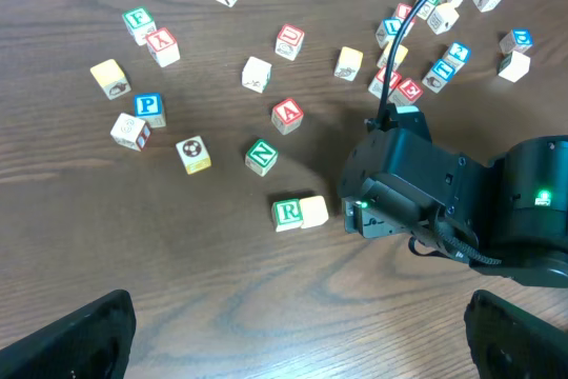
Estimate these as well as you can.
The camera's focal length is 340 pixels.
Prompt: What's the depth of the blue-numbered wooden cube seen at (148, 103) in this frame (cm)?
Response: 40.4 centimeters

Prompt: How far is it from the fingertips to the pale yellow-faced cube seen at (349, 62) (cm)?
Response: 43.8 centimeters

Prompt: The blue-numbered wooden cube seen at (148, 103) sits on which side of the fingers, left or right?
Response: Left

